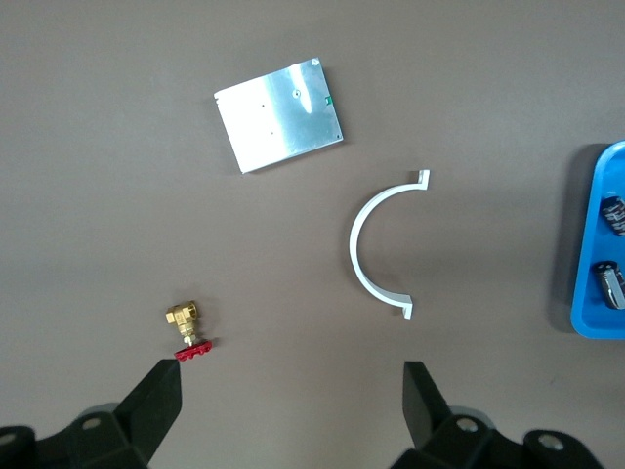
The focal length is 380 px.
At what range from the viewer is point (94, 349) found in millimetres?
549

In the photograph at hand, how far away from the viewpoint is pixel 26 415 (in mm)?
570

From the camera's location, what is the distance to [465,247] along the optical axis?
1.702 ft

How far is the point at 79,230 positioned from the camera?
51.4 cm

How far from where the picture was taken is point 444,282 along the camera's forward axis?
52.9 centimetres

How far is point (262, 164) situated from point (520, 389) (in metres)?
0.499

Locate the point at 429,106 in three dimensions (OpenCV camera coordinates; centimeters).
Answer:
(14.5, -16.8, 48.2)

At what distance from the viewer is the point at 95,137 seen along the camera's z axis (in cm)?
48.9

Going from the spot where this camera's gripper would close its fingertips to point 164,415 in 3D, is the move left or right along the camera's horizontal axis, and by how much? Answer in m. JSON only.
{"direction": "left", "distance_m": 0.044}

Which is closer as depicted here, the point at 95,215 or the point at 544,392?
the point at 95,215

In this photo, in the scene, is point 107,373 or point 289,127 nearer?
point 289,127

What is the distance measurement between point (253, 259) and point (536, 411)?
1.592ft

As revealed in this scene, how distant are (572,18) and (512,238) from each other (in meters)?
0.281

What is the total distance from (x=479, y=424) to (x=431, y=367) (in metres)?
0.489

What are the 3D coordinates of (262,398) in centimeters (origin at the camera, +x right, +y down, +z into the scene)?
(-8.0, 23.9, 56.5)

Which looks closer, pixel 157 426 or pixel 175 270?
pixel 157 426

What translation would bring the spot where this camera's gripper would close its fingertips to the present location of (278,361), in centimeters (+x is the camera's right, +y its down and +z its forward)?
(-4.4, 11.7, 38.9)

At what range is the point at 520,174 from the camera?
19.64 inches

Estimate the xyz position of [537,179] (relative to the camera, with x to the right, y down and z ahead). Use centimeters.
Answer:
(29.6, -7.9, 50.0)

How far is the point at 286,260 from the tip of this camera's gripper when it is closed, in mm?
362

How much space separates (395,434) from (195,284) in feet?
1.240

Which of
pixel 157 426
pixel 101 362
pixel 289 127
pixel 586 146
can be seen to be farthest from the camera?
pixel 101 362

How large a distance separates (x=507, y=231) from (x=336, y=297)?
251 millimetres

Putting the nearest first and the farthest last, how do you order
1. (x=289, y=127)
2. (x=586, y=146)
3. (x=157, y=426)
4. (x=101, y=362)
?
(x=157, y=426), (x=289, y=127), (x=586, y=146), (x=101, y=362)

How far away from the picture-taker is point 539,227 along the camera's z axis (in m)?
0.513

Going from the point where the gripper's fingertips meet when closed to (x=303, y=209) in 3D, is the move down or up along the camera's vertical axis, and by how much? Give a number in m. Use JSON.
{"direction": "up", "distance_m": 0.101}

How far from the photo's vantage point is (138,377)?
1.833 ft
